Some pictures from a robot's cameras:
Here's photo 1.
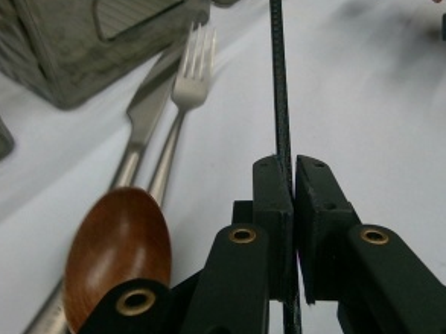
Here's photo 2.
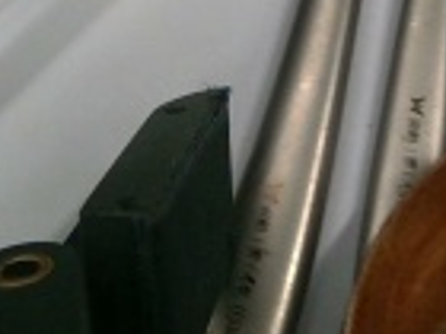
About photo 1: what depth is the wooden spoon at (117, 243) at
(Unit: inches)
About 5.7 inches
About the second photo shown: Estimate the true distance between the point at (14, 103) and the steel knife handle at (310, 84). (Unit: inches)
About 2.1 inches
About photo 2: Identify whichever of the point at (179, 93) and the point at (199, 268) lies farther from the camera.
The point at (179, 93)
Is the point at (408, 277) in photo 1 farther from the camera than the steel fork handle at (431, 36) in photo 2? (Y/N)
N
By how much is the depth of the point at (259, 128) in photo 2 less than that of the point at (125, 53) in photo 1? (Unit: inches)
3.8 inches
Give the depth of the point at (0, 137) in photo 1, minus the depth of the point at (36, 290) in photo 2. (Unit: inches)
4.5 inches
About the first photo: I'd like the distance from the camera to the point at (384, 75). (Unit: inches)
About 10.6 inches
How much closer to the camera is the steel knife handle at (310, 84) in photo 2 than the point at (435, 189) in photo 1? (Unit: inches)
3.2 inches
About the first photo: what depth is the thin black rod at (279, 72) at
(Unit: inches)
About 4.9 inches
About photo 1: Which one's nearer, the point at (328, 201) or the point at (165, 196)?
The point at (328, 201)
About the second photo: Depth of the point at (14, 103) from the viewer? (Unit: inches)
About 5.2 inches
